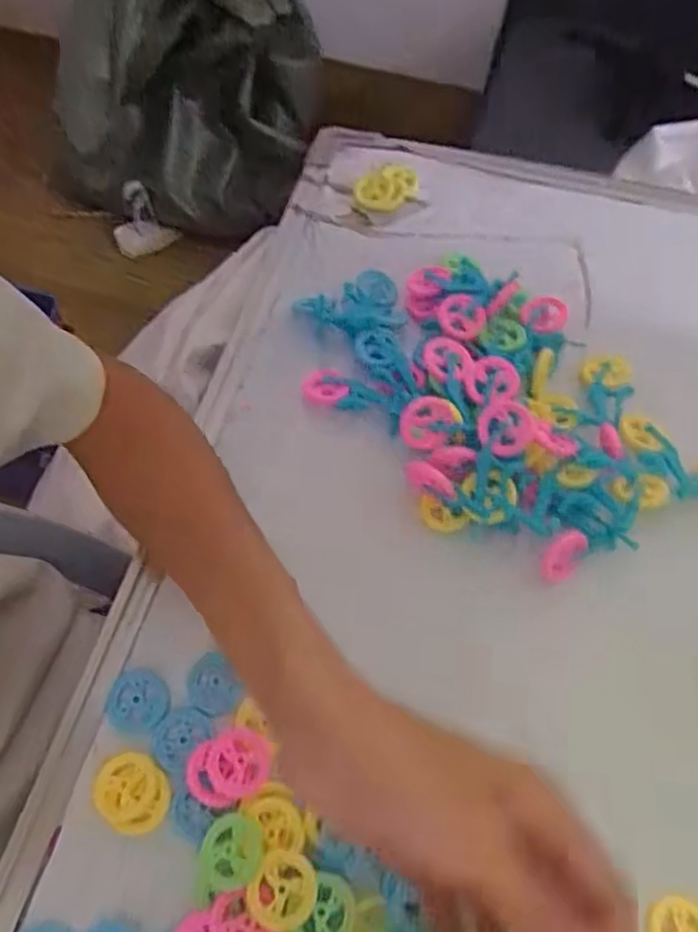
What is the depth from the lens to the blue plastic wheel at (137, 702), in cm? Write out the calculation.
Edges: (139, 667), (139, 737)
True size across the line of sight ≈ 3.5 cm
Apparent size = 737 − 667 = 70 px
Focal length ≈ 670 px
Depth = focal length × true size / apparent size = 670 × 3.5 / 70 = 33.5 cm
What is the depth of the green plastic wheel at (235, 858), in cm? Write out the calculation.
Edges: (231, 812), (231, 891)
True size across the line of sight ≈ 3.5 cm
Apparent size = 891 − 812 = 79 px
Depth = focal length × true size / apparent size = 670 × 3.5 / 79 = 29.7 cm
